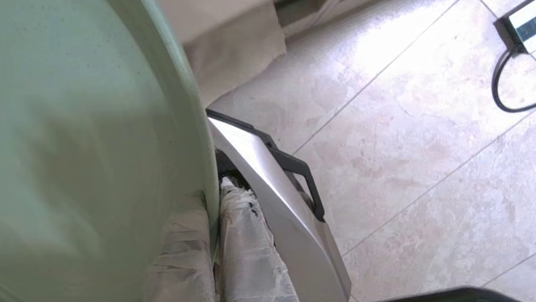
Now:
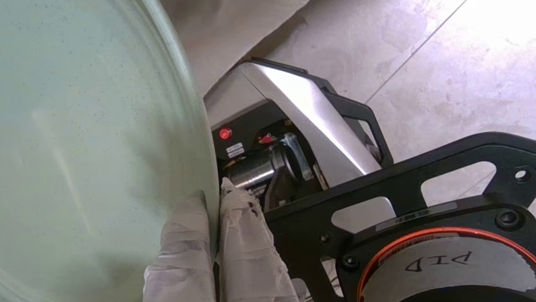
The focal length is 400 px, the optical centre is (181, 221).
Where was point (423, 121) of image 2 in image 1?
[342, 171]
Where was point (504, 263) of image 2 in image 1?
out of view
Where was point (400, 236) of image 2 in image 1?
out of view
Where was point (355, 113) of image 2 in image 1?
[294, 168]
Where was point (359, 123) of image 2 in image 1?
[295, 176]
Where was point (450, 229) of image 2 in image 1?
out of view
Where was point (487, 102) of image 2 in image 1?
[391, 159]
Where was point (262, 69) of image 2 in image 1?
[214, 123]
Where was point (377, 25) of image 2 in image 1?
[307, 86]
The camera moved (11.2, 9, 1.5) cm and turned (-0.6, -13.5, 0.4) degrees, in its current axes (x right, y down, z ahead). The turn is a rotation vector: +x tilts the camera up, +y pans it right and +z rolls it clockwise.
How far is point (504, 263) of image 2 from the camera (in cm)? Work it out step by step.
Match in image 1: out of view, so can't triangulate
Depth ≈ 17.5 cm
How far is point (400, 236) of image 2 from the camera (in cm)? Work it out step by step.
Match in image 1: out of view, so can't triangulate
Depth ≈ 22.0 cm
